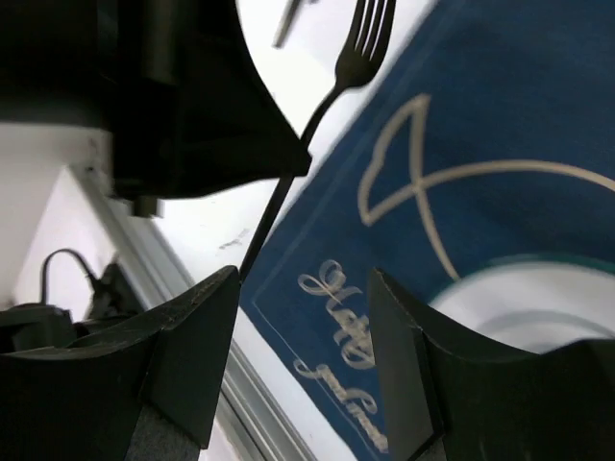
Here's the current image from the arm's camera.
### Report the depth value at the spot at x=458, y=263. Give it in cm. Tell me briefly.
The spot at x=458, y=263 is at a depth of 24.8 cm.

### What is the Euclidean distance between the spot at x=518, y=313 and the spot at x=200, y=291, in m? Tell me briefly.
As the crow flies, the spot at x=518, y=313 to the spot at x=200, y=291 is 0.193 m.

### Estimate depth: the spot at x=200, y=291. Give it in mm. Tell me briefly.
Looking through the camera, the spot at x=200, y=291 is about 115 mm away.

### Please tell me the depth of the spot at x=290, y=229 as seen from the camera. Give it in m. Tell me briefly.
The camera is separated from the spot at x=290, y=229 by 0.326 m.

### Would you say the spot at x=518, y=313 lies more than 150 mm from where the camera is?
yes

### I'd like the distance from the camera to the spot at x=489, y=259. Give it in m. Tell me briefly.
The z-distance from the camera to the spot at x=489, y=259 is 0.238 m.

